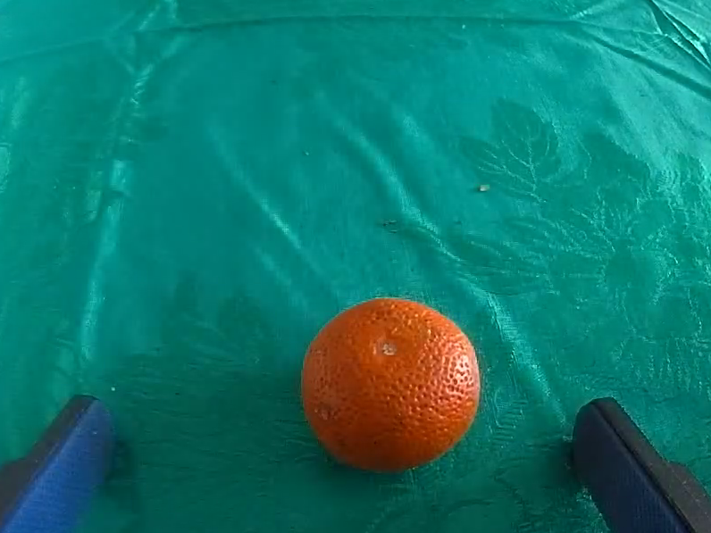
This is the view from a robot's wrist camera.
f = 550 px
Query: From the camera, how far is the small orange at pixel 388,370?
Result: 9.4 cm.
Query: In the real world, how wide is the small orange at pixel 388,370?
Result: 3.3 cm.
